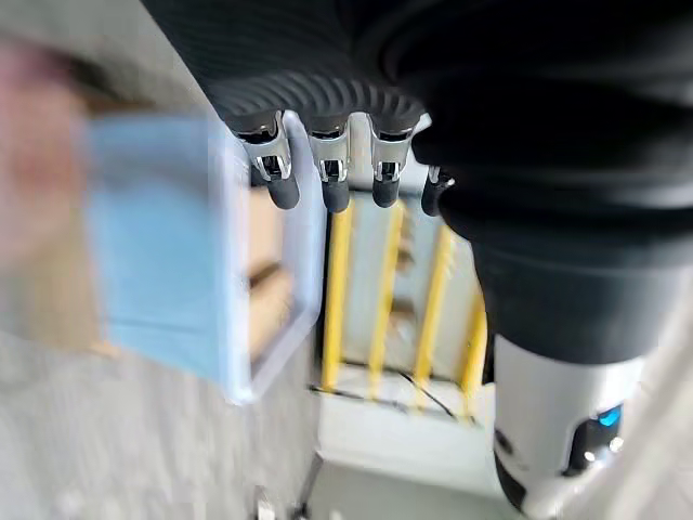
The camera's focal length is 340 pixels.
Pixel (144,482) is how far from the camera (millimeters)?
920

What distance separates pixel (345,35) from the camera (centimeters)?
6.2

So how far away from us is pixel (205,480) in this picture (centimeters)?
122.2

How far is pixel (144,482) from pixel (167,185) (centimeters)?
88.9

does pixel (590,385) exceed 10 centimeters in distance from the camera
no

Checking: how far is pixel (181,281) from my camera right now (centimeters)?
48.7

